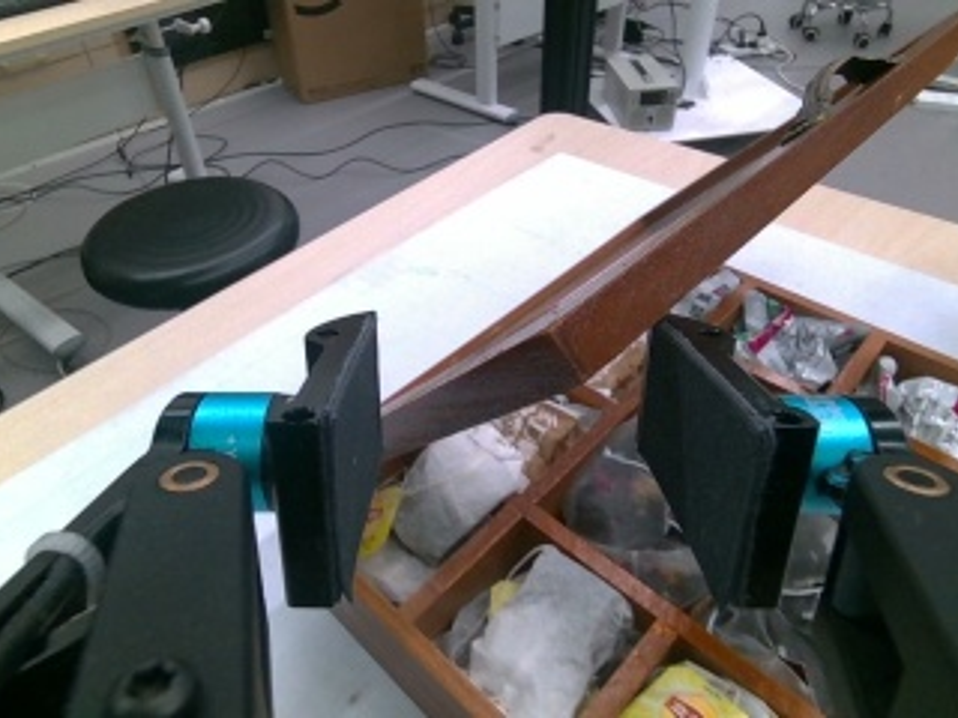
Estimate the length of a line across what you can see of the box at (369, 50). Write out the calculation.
Physical span ~ 55.2 cm
Endpoints: (276, 50), (423, 50)
Span in pixels = 423 - 276 = 147 px
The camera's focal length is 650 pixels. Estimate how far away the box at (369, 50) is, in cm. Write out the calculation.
Depth = focal length * physical span / span in pixels = 650 * 55.2 / 147 = 244.1 cm
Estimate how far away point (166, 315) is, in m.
1.50
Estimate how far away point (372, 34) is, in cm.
237.9
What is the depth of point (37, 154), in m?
1.55
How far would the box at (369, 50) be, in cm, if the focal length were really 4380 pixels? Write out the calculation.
Depth = focal length * physical span / span in pixels = 4380 * 55.2 / 147 = 1644.7 cm
